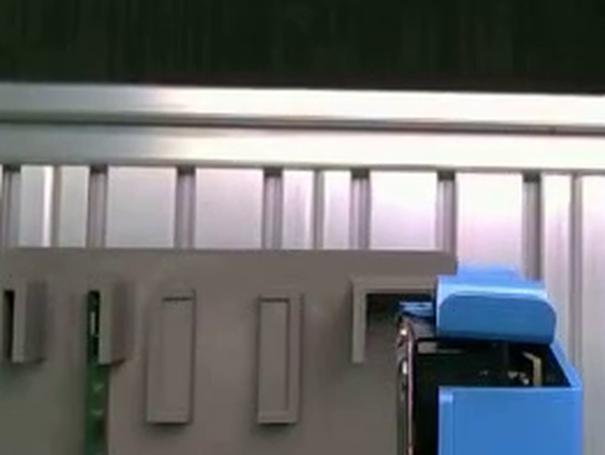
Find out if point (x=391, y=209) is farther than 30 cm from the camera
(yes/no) Yes
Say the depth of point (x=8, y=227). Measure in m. Roughly 0.431 m from the viewpoint.
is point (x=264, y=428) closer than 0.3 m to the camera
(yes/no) No
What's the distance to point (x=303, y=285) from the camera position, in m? 0.405 m, roughly.
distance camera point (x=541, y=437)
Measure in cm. Roughly 11.7 cm.
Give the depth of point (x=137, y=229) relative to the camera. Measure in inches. About 16.6 in.
